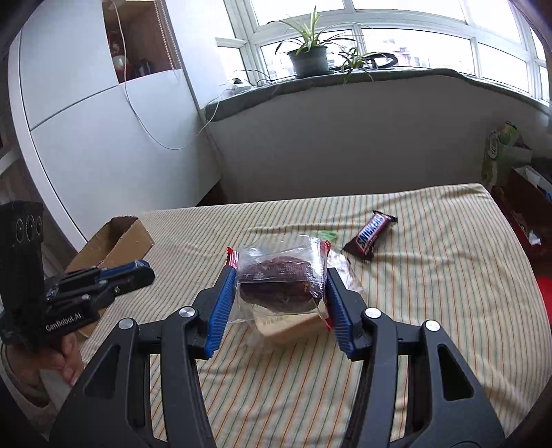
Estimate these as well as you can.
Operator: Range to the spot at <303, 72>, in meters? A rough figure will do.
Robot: 0.62 meters.
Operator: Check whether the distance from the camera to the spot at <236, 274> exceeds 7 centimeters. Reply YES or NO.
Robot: YES.
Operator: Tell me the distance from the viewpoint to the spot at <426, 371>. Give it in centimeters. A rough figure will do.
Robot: 4 centimeters.
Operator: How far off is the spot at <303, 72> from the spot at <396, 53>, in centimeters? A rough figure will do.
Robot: 91 centimeters.
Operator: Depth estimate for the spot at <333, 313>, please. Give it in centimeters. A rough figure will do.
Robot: 9 centimeters.
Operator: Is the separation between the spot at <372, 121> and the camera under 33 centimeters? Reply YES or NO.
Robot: NO.
